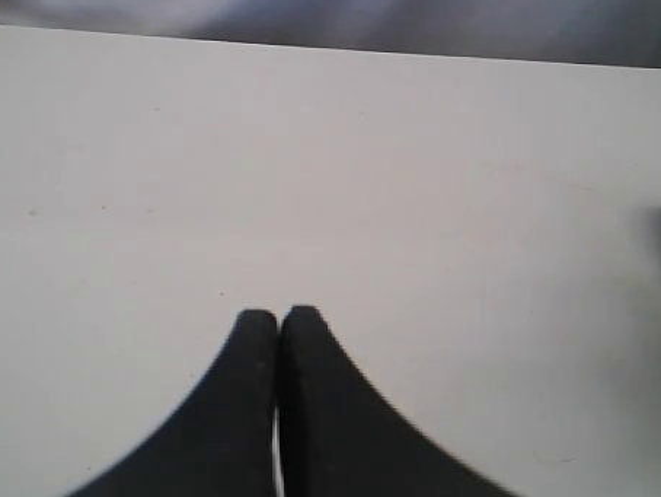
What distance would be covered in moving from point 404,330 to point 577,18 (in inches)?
24.92

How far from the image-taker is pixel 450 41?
34.44 inches

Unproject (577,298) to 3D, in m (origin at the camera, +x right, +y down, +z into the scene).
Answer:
(0.137, 0.027, 0.418)

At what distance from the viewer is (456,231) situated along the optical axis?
457 millimetres

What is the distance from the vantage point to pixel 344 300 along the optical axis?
0.395 metres

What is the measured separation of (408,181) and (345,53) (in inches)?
8.71

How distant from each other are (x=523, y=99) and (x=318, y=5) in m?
0.315

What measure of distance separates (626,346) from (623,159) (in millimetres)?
206

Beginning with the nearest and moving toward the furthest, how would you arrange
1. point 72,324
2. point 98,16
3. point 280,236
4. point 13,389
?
1. point 13,389
2. point 72,324
3. point 280,236
4. point 98,16

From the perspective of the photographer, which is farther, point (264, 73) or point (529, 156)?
point (264, 73)

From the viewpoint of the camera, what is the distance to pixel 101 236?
41.8 cm

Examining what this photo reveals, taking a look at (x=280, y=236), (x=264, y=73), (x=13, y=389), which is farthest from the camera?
(x=264, y=73)

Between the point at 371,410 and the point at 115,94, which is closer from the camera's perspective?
the point at 371,410

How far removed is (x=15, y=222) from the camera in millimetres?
421

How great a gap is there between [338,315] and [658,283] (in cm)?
19.1

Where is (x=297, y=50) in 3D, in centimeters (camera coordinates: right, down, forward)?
(-3.1, -18.7, 66.5)

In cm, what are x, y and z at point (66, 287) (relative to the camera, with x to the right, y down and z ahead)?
(-14.3, 2.1, 38.1)

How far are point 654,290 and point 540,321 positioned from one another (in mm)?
79

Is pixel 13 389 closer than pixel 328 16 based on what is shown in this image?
Yes

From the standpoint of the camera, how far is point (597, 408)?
0.356 m

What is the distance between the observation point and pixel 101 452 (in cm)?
30.6

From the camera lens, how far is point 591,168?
0.533m

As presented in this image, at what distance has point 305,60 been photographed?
2.124 feet
